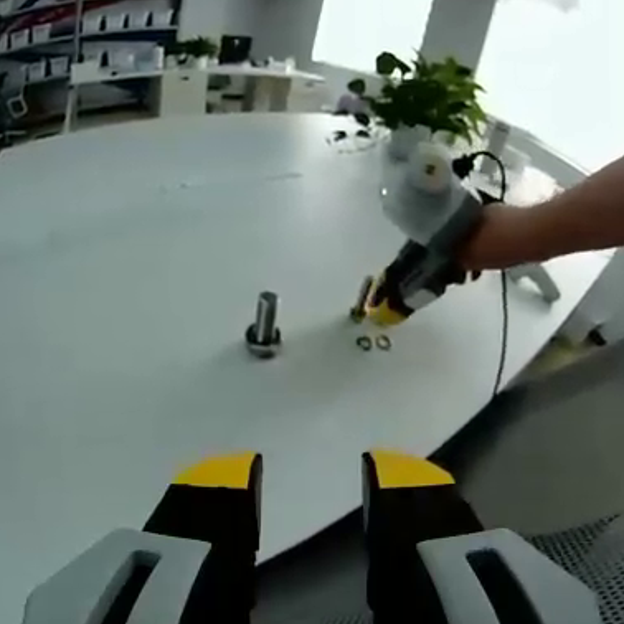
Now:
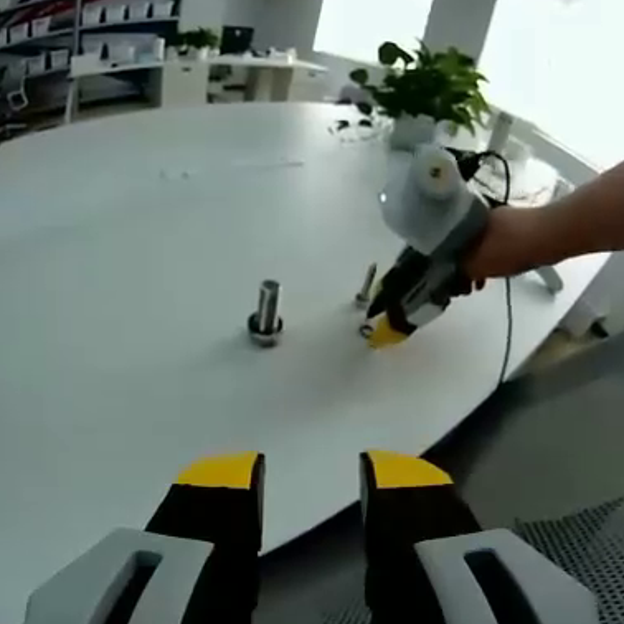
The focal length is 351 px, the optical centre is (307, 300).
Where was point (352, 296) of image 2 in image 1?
[348, 309]
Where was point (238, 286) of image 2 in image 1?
[234, 295]
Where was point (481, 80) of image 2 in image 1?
[478, 90]
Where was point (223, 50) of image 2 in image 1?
[222, 59]
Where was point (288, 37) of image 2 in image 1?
[286, 46]
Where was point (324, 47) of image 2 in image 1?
[322, 56]
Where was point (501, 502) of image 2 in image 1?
[497, 511]
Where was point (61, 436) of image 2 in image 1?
[60, 445]
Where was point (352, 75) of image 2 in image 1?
[350, 85]
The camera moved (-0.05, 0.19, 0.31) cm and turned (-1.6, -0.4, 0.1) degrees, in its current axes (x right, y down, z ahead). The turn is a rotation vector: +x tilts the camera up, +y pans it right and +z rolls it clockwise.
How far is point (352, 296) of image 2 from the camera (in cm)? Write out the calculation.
In image 1: (348, 309)
Lens distortion: small
With the camera's turn undone = (348, 309) rotated by (1.6, 0.4, -0.1) degrees = (350, 299)
Shift in y = 299 - 296 = 3 px, too small to triangulate
Depth by eye ~ 41.6 cm
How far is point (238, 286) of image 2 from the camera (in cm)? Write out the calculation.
In image 1: (234, 295)
Lens distortion: small
With the camera's turn undone = (234, 295) rotated by (1.6, 0.4, -0.1) degrees = (236, 285)
Shift in x = 236 - 238 = -2 px, too small to triangulate
Depth by eye ~ 39.5 cm
